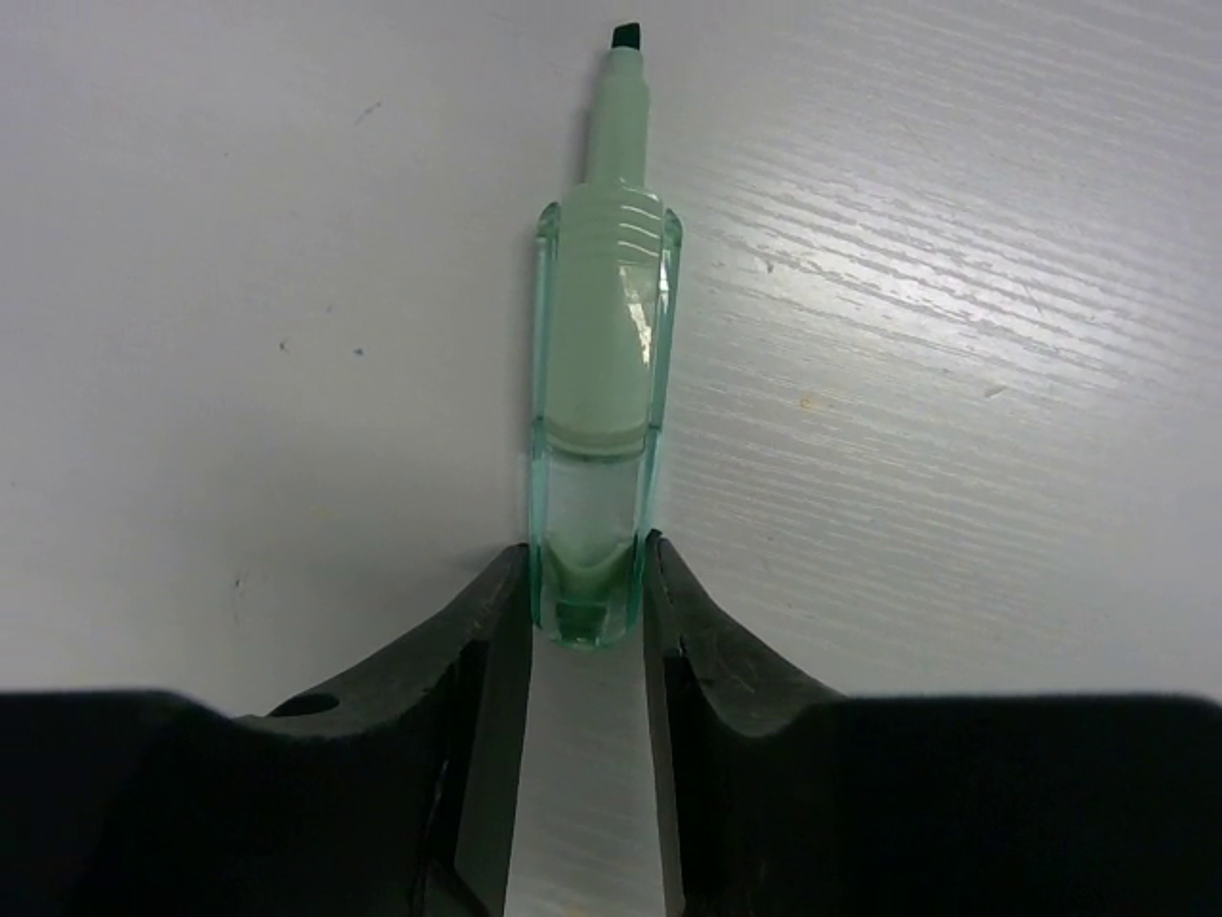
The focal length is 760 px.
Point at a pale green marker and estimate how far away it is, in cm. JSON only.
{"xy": [608, 239], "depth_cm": 13.5}
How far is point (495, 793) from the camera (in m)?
0.099
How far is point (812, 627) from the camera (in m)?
0.151
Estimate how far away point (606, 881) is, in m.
0.154
